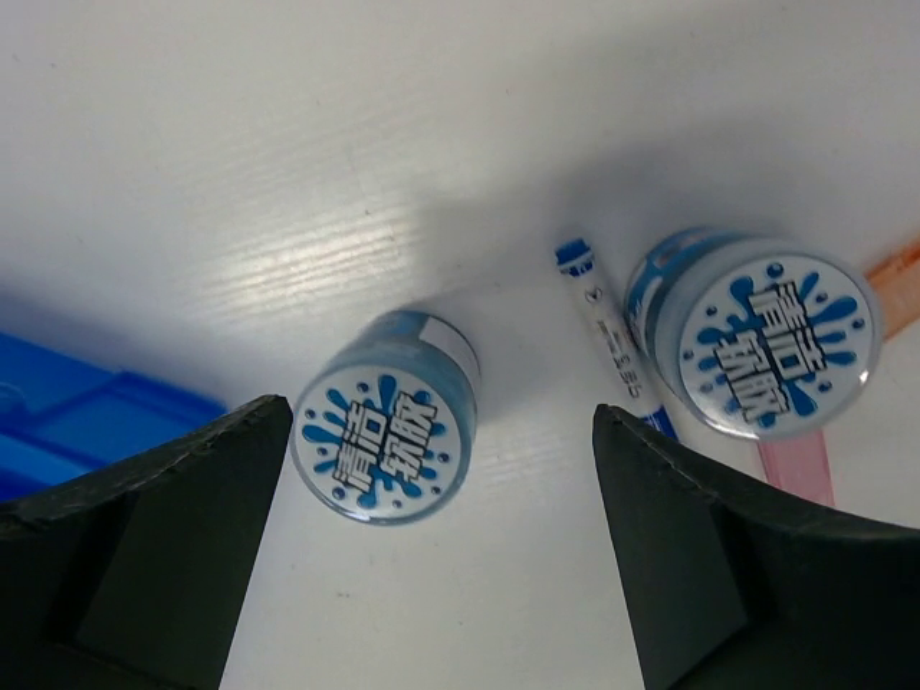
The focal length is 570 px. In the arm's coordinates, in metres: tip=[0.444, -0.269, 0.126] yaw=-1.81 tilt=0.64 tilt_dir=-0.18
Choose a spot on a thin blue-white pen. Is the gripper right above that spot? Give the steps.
Thin blue-white pen: at (585, 281)
Where the gripper would land: (451, 358)
Offset right in the image ~ 0.052 m
Offset up in the image ~ 0.025 m
Image right, in the arm's axes = (cos(yaw), sin(yaw)) = (cos(-1.81), sin(-1.81)) = (-0.237, -0.972)
Image up, in the arm's axes = (-sin(yaw), cos(yaw)) = (0.972, -0.237)
Move = offset right * image right + offset up * image up = 0.052 * (-0.237, -0.972) + 0.025 * (0.972, -0.237) = (0.012, -0.056) m
Target = tip + move = (0.444, -0.269) + (0.012, -0.056) = (0.456, -0.325) m
Length of the move = sqrt(0.012**2 + (-0.056)**2) = 0.057 m
Lined up (within 0.02 m)? 0.057 >= 0.02, so no
